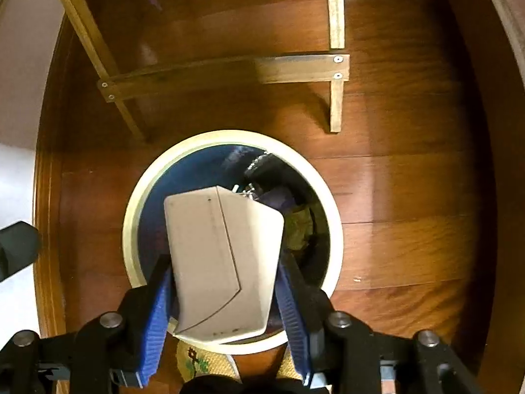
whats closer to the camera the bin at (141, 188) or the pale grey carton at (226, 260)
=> the pale grey carton
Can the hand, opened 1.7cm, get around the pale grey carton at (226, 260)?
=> no
